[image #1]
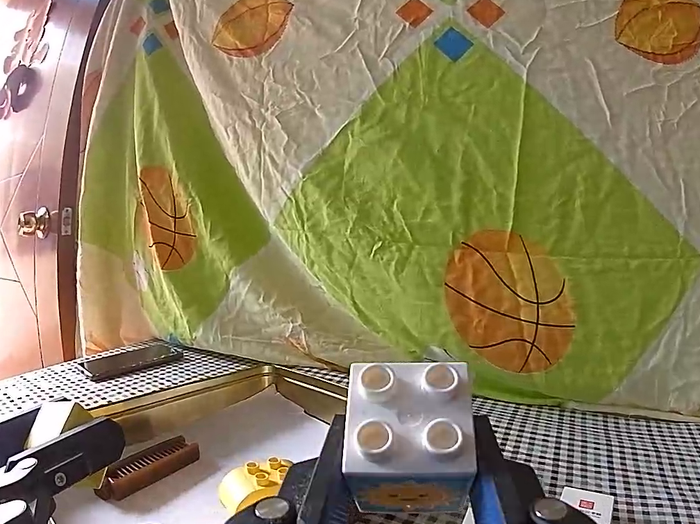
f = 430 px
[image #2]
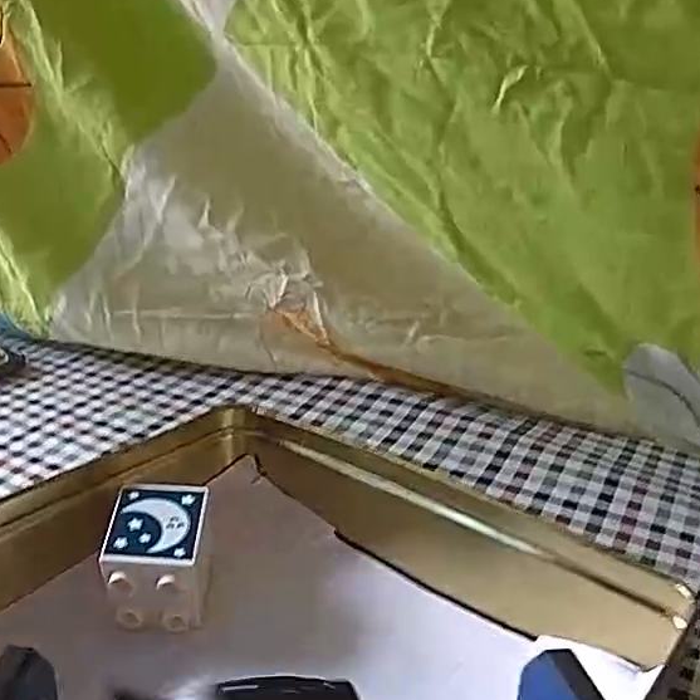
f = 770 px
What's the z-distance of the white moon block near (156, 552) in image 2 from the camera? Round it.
25 centimeters

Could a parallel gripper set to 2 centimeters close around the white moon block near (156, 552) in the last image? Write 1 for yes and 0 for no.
0

